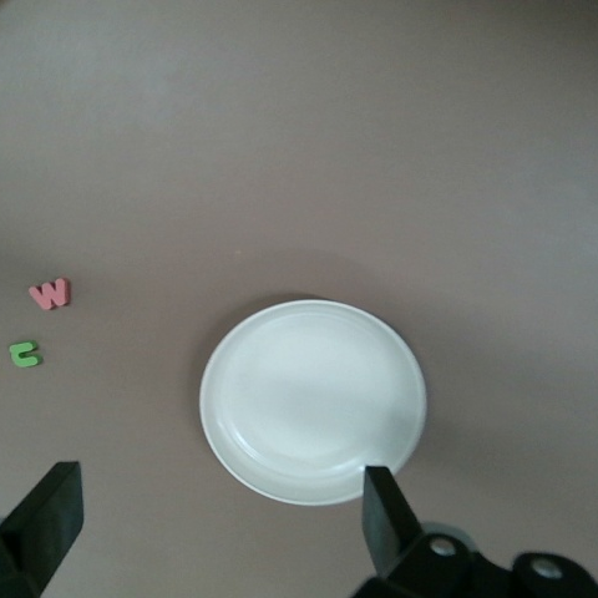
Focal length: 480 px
What's the lateral misalignment of the plate @ (x=314, y=395) relative to the jaws?
0.065 metres right.
Please estimate how far the plate @ (x=314, y=395) lies ahead of the gripper tips along its pointing axis.
About 0.278 metres.
